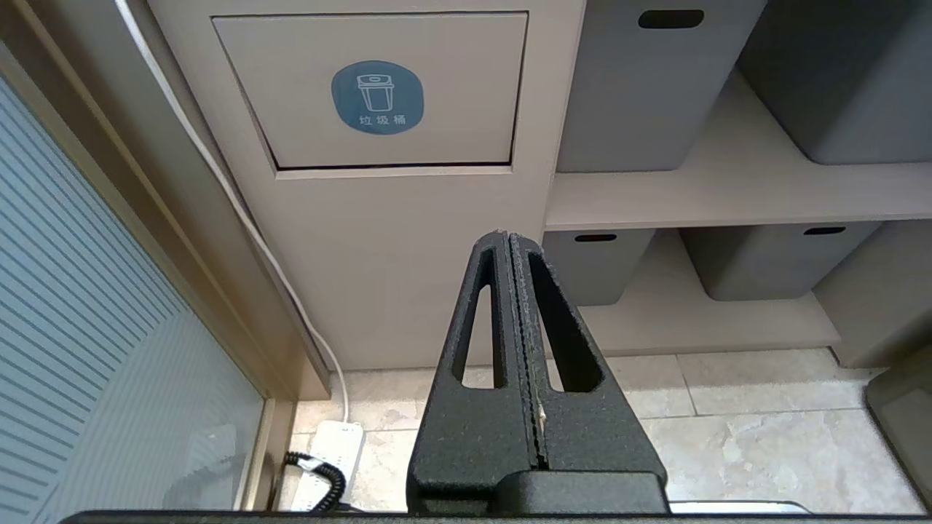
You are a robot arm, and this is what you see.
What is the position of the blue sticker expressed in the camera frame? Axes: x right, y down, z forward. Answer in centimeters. (-9.5, -19.0, 51.2)
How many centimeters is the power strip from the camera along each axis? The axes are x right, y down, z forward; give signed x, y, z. (-24.7, 33.7, 92.0)
